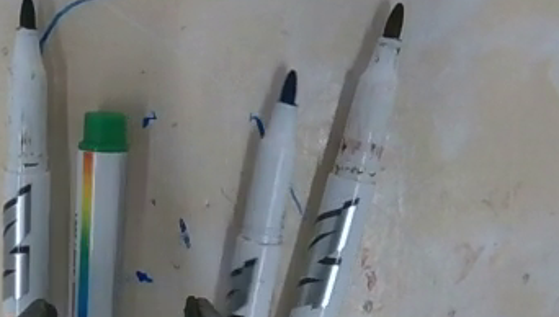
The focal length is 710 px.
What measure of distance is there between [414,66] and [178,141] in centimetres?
5.2

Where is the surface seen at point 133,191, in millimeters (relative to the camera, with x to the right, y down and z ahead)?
(-32, 7, 153)

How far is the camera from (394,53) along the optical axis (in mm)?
153

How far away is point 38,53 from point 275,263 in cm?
6.9

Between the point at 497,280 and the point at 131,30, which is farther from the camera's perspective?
the point at 497,280

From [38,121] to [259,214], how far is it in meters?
0.052

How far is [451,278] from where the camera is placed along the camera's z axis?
6.63 inches

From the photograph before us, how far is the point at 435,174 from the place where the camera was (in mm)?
164

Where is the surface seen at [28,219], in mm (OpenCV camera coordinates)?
(-52, 13, 141)

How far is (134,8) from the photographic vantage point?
0.485ft

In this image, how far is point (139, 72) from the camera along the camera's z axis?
0.150 metres

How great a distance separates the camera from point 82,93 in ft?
0.486

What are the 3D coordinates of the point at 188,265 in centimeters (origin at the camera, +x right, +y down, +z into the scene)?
(-2.1, 2.4, 15.7)

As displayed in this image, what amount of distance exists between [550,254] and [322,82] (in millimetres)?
65

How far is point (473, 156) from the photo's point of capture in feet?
0.541

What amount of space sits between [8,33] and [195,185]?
0.051 m

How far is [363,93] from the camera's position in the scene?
15.5 centimetres

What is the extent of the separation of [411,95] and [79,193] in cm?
7.4

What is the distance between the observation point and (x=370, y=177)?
0.511ft

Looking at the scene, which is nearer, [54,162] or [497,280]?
[54,162]
